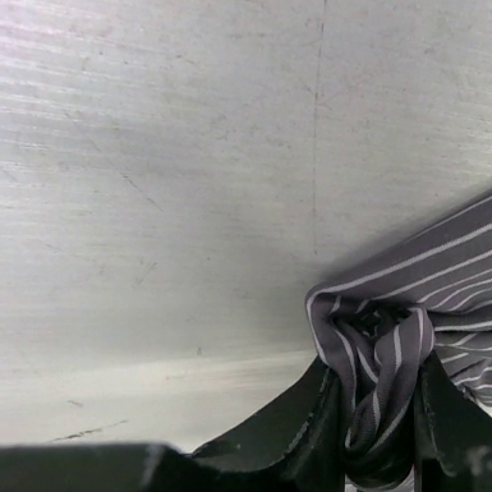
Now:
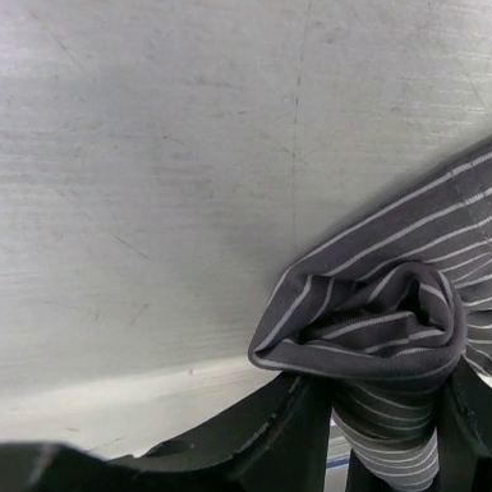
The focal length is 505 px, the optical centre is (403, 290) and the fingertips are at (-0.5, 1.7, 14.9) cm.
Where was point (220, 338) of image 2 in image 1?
[230, 316]
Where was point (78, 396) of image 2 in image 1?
[82, 364]
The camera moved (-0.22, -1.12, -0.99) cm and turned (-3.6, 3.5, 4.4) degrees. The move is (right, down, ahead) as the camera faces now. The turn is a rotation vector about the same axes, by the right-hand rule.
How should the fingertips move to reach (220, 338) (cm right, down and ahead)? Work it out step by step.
Same point in image 1: (230, 316)
Lens distortion: small
Corrected for the turn = (230, 316) rotated by (3.6, -3.5, -4.4) degrees = (197, 299)
Shift in y = 299 - 338 = -39 px
Pixels from centre = 299 - 290 = 9 px
Depth = (focal length * move down - pixels from centre * move ahead) / shift = (505 * (-1.12) - 9 * (-0.99)) / (-39) = (-565.6 - (-8.91)) / (-39) = -556.69 / (-39) = 14.3 cm
Right of the camera = (x - centre x) * depth / focal length = (220 - 403) * 14.3 / 505 = -5.2 cm
Down from the camera = (y - centre y) * depth / focal length = (338 - 290) * 14.3 / 505 = 1.4 cm
From the fingertips = (right, down, depth) - fingertips = (-5.2, 1.4, 14.3) - (-0.5, 1.7, 14.9) = (-4.7, -0.3, -0.6) cm
Is that point where the fingertips would close? maybe
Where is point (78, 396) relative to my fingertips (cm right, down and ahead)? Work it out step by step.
Same point in image 1: (82, 364)
Lens distortion: small
Corrected for the turn = (82, 364) rotated by (3.6, -3.5, -4.4) degrees = (46, 361)
Shift in y = 361 - 396 = -35 px
Pixels from centre = 361 - 290 = 71 px
Depth = (focal length * move down - pixels from centre * move ahead) / shift = (505 * (-1.12) - 71 * (-0.99)) / (-35) = (-565.6 - (-70.29)) / (-35) = -495.31 / (-35) = 14.2 cm
Right of the camera ~ -9.3 cm
Down from the camera ~ 3.0 cm
From the fingertips = (right, down, depth) - fingertips = (-9.3, 3.0, 14.2) - (-0.5, 1.7, 14.9) = (-8.8, 1.3, -0.7) cm
Is that point where the fingertips would close? no
